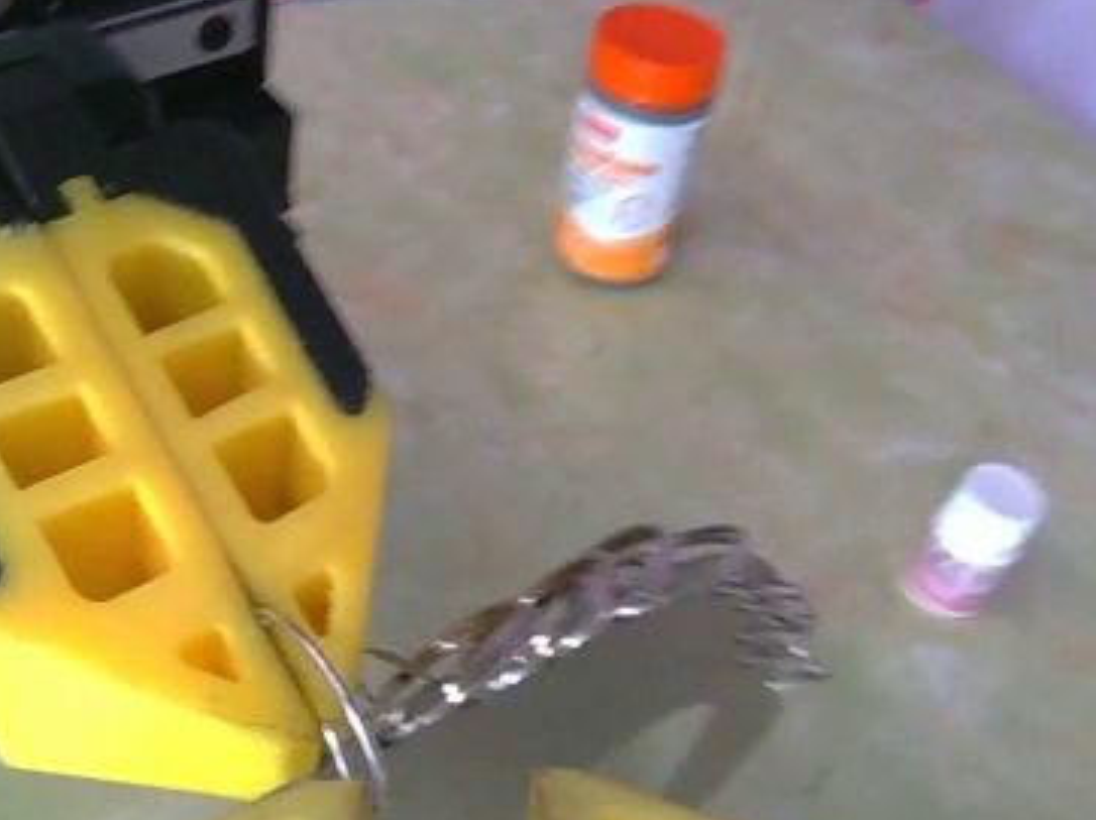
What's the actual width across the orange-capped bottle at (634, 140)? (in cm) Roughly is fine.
About 5cm across.
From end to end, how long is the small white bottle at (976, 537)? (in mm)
It comes to about 59mm.
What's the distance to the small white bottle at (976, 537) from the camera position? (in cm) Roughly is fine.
Depth: 38cm.
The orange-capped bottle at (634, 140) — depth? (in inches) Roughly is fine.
18in or so.
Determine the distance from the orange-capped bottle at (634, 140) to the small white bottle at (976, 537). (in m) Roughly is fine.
Close to 0.19m.
